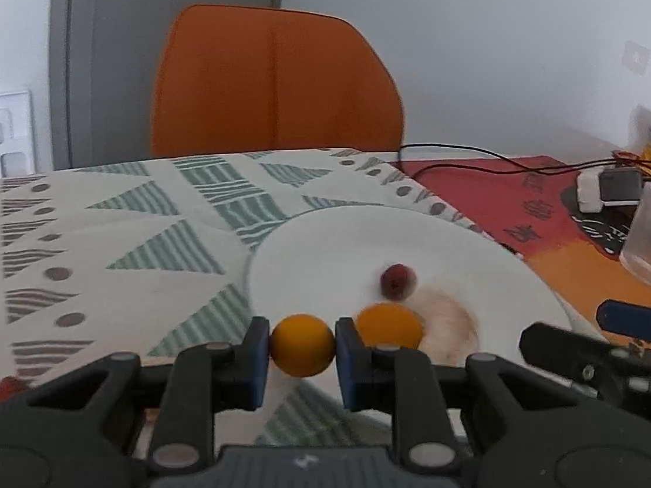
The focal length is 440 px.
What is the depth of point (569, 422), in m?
0.06
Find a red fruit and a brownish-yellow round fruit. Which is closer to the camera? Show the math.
Red fruit: at (398, 278), depth ≈ 28.0 cm
Brownish-yellow round fruit: at (301, 339), depth ≈ 12.9 cm
Depths: 12.9 < 28.0
Closer: brownish-yellow round fruit
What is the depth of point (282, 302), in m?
0.24
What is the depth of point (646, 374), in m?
0.10
